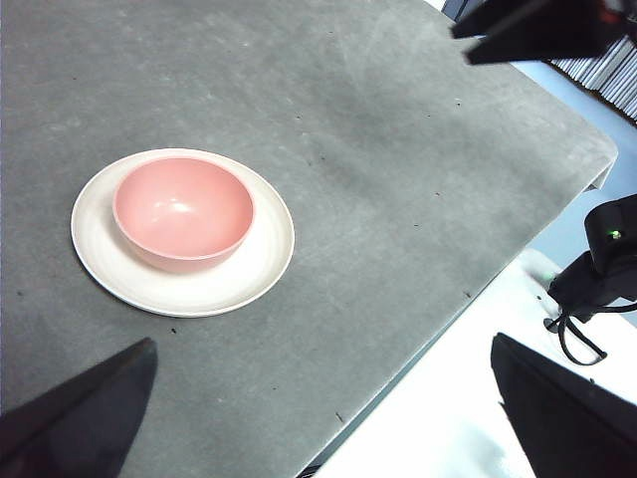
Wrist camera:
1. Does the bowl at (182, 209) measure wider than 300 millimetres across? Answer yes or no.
no
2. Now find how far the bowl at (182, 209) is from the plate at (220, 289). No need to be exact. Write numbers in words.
one hundred three millimetres
